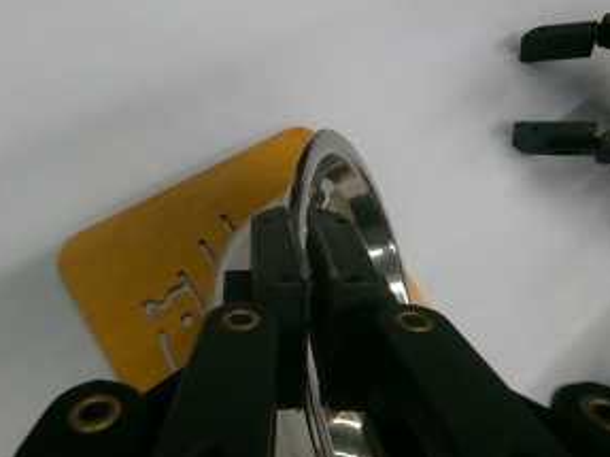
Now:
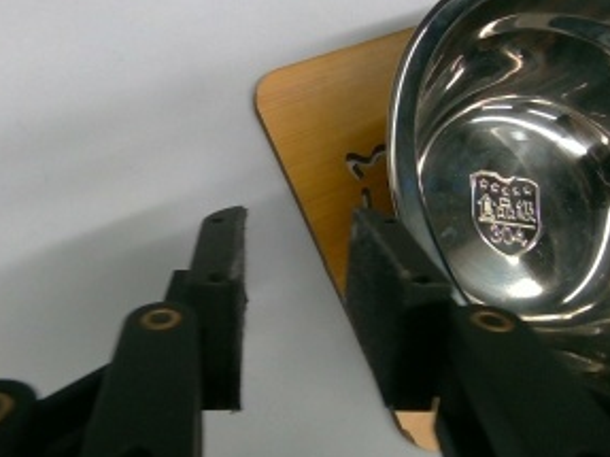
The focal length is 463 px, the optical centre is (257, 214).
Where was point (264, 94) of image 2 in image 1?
[66, 260]
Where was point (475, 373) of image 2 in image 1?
on the gripper
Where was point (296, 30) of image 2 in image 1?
[94, 194]
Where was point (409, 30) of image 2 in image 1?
[195, 178]
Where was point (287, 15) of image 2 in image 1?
[86, 181]
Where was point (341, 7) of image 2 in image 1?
[134, 166]
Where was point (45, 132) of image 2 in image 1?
out of view
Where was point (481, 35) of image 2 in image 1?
moved
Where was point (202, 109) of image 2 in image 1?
[11, 281]
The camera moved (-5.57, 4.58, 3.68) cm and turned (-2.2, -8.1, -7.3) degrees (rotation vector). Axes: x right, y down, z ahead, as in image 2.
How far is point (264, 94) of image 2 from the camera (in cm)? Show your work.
In image 1: (66, 260)
Lens distortion: small
Corrected for the turn = (66, 260) rotated by (2.2, 8.1, 7.3) degrees = (136, 221)
Shift in x = 136 - 264 = -128 px
Pixels from centre = 136 - 257 = -121 px
Depth = (focal length × move right - pixels from centre × move ahead) / shift = (463 × (-5.57) - (-121) × 3.68) / (-128) = (-2578.91 - (-445.28)) / (-128) = -2133.63 / (-128) = 16.7 cm
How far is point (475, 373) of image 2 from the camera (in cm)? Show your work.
In image 1: it moves with the camera, so can't triangulate
Depth by eye ≈ 6.2 cm
